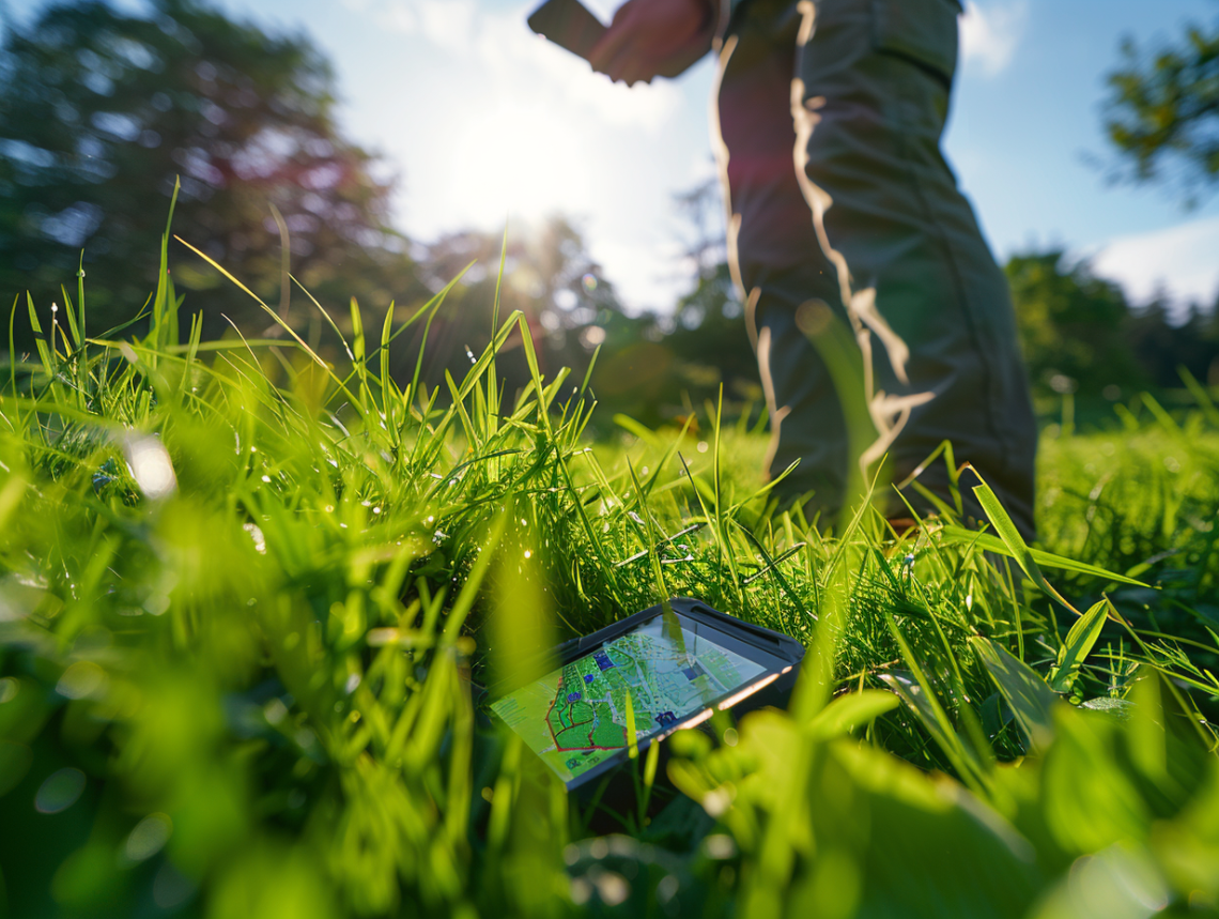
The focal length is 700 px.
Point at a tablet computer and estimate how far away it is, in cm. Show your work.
Location: (645, 685)
Edge pixels: (508, 726), (793, 639)
Span in pixels = sqrt((793 - 508)**2 + (726 - 639)**2) = 298 px
Real span ~ 13.7 cm
Distance = focal length * real span / span in pixels = 700 * 13.7 / 298 = 32.2 cm
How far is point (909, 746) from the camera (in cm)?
33.3
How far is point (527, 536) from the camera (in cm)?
40.3
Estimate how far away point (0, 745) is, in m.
0.20
